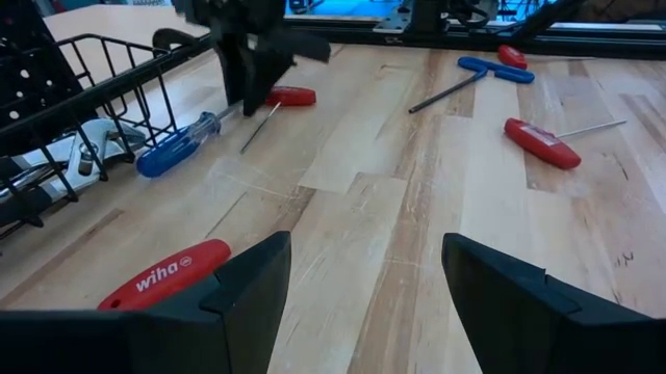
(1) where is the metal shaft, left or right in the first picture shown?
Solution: right
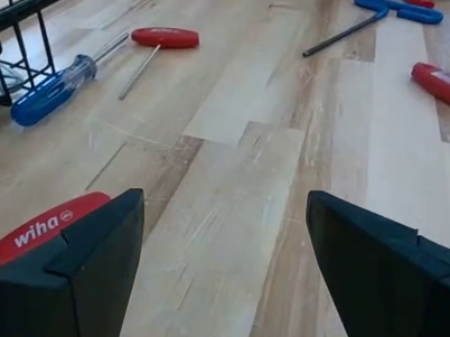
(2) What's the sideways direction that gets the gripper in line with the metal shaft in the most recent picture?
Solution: left
